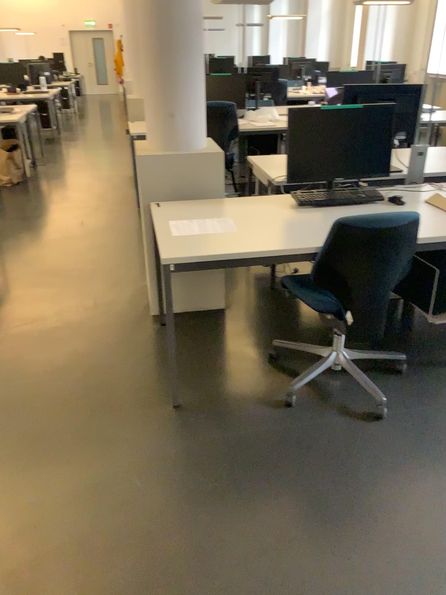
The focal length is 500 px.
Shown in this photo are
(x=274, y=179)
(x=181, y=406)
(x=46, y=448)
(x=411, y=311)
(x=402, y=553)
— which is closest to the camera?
(x=402, y=553)

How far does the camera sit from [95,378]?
96.1 inches

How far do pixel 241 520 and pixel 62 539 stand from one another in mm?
598

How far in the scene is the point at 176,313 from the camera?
2959 millimetres

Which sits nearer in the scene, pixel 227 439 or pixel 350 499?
pixel 350 499

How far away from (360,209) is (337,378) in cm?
84

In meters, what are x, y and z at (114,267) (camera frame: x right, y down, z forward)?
(-0.81, -0.18, 3.70)

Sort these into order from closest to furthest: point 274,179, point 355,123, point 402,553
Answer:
point 402,553
point 355,123
point 274,179

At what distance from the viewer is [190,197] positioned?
271 cm

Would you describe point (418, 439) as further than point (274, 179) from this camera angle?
No

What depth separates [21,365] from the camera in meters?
2.56

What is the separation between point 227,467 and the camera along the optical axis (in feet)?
6.27

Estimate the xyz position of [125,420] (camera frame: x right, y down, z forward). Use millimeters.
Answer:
(-421, 565, 2160)

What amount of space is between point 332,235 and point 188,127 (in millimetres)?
1163

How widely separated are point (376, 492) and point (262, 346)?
41.7 inches

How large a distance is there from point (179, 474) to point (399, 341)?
54.8 inches

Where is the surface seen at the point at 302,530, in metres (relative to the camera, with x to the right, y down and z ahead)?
(0.27, 0.80, 1.66)

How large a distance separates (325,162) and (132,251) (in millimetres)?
1928

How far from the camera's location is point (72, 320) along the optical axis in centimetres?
297

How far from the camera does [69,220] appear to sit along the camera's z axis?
470 centimetres

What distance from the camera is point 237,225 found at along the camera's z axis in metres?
2.28

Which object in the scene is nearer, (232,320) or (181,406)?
(181,406)

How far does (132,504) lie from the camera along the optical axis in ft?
5.77
